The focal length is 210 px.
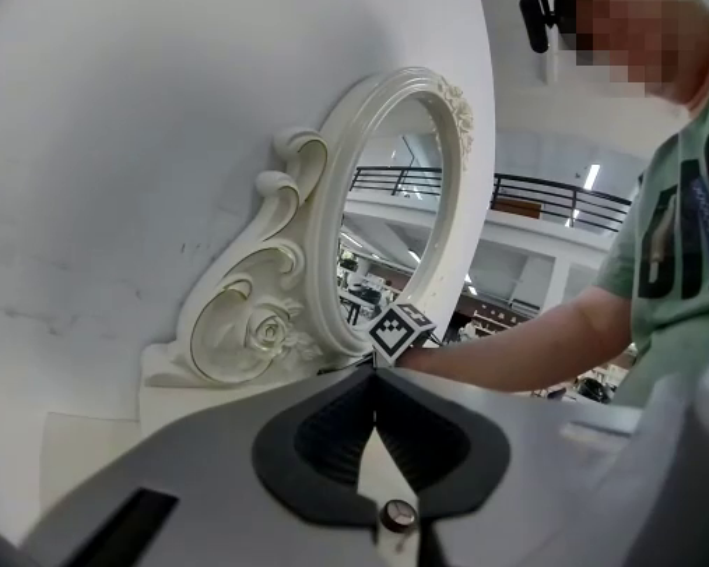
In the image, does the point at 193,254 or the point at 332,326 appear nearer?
the point at 193,254

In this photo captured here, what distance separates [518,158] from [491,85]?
440.4 cm

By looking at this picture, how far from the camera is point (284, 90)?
7.46 inches

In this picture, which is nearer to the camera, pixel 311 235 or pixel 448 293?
pixel 311 235

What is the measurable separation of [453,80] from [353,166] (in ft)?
1.572

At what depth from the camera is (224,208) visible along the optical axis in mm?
206

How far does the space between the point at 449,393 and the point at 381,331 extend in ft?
0.763

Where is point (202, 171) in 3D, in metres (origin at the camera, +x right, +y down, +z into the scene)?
(-0.159, -0.112, 0.174)

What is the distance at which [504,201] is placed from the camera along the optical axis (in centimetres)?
301.0

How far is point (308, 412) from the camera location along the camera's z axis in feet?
0.218

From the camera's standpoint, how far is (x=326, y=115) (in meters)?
0.236

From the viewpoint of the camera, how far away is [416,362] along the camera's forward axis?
27.2cm

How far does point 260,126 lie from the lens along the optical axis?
0.195m

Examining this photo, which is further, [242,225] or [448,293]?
[448,293]

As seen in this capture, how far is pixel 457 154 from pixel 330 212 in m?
0.514

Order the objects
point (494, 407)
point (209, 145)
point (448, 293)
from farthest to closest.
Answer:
point (448, 293) → point (209, 145) → point (494, 407)

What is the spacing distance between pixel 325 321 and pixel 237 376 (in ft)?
0.469

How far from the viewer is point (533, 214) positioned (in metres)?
2.704

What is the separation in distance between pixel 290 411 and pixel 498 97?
5773 millimetres

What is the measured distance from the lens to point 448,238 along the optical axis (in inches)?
24.55

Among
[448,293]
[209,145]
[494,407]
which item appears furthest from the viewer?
[448,293]

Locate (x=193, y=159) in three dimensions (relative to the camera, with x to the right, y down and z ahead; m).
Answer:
(-0.164, -0.120, 0.164)

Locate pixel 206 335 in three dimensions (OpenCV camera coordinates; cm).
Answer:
(-15.4, 5.7, 19.5)
